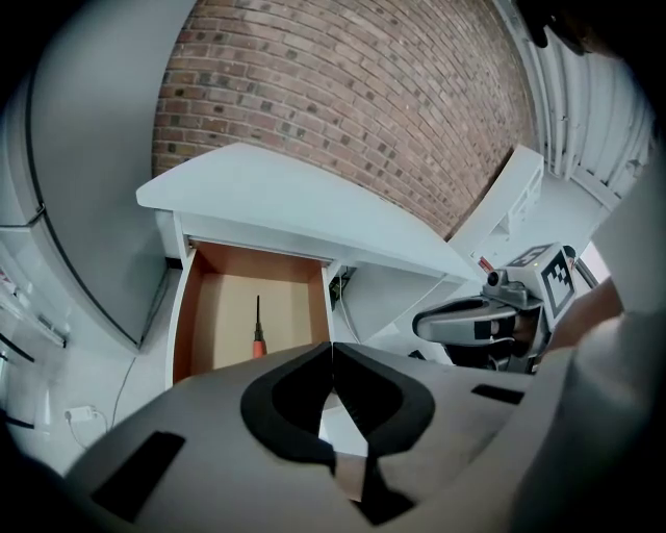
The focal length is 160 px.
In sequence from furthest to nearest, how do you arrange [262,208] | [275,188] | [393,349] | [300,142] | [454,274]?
[393,349]
[300,142]
[454,274]
[275,188]
[262,208]

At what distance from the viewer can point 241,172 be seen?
261 millimetres

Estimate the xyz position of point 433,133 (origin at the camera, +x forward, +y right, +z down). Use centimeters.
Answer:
(64.0, 57.6, -75.3)

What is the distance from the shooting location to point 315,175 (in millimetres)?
516

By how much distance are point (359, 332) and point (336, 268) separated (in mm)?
796

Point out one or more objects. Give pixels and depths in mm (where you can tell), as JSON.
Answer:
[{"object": "screwdriver", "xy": [258, 336], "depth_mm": 320}, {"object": "drawer", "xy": [229, 314], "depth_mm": 316}, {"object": "brick wall", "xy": [343, 94]}]

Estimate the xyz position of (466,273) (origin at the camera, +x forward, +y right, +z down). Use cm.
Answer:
(60.6, 63.2, 3.2)

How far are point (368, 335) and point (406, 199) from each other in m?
0.914

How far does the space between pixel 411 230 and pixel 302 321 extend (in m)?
0.516

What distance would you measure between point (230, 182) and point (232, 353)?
0.333 metres

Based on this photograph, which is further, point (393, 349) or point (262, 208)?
point (393, 349)

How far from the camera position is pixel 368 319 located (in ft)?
3.099

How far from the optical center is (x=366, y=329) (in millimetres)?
947

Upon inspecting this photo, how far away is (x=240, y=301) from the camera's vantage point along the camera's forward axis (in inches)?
13.56

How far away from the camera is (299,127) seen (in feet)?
1.712

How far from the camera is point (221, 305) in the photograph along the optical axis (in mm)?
315

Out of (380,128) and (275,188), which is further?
(380,128)

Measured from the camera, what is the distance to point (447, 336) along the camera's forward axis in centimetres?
12.6
